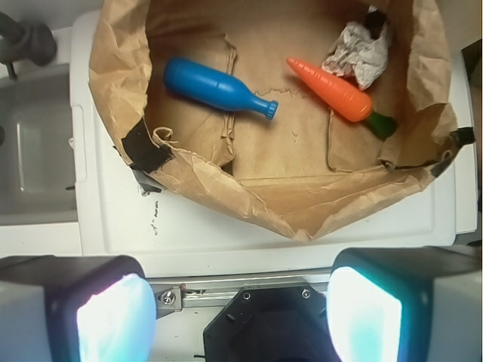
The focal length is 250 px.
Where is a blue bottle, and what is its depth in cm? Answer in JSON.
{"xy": [189, 78], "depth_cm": 23.5}
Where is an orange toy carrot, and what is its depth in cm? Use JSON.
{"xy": [348, 101], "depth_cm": 23.8}
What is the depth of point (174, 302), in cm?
26.1
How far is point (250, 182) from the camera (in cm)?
26.4
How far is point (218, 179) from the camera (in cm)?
14.1
